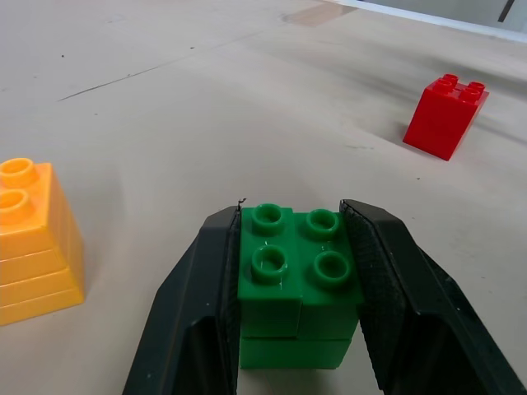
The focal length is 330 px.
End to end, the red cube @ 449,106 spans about 4.7 cm.
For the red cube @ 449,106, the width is 3.2 cm.
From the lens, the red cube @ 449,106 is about 19.3 cm away.
